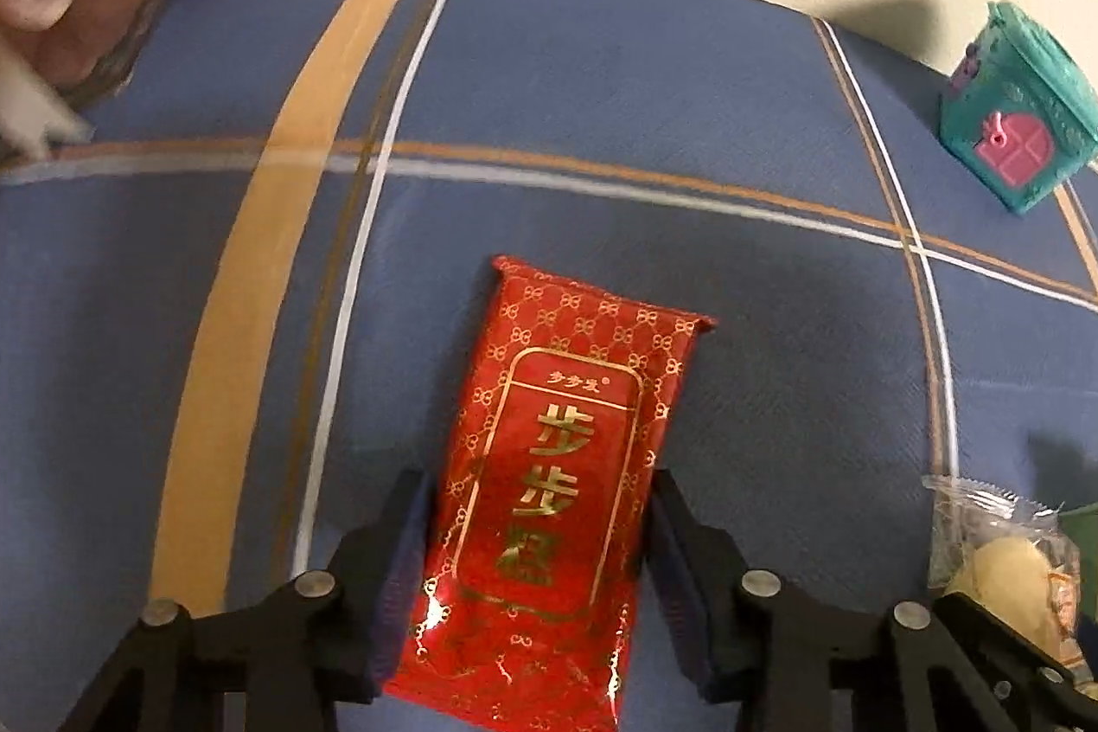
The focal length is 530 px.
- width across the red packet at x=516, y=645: 0.04 m
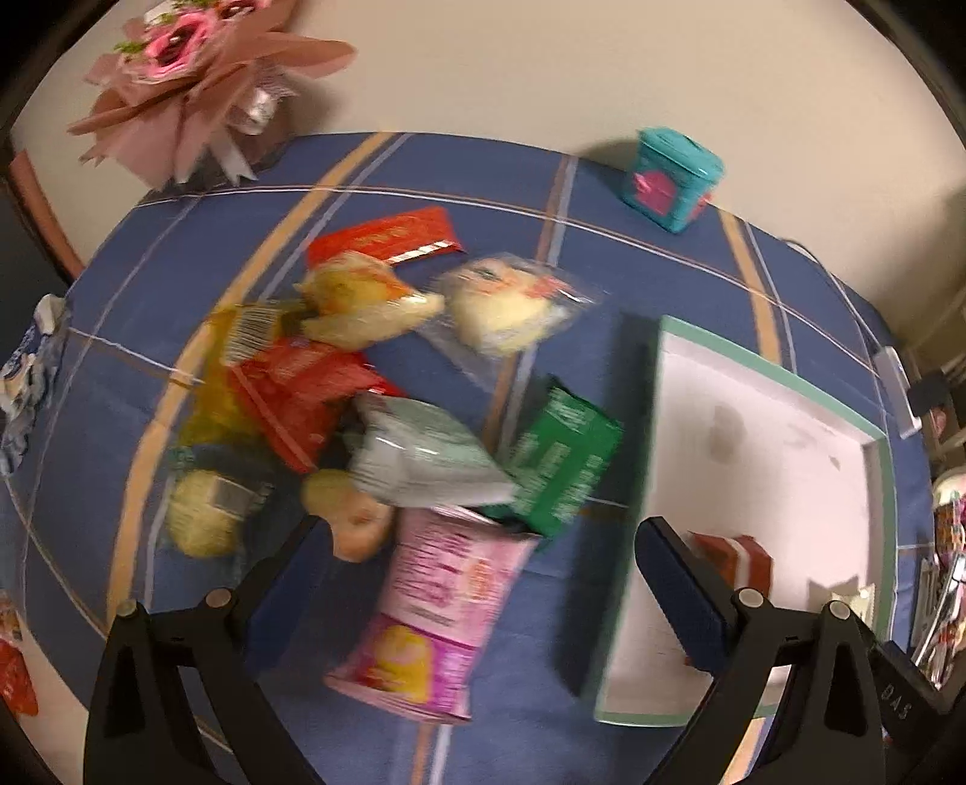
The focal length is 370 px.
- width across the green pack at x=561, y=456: 0.04 m
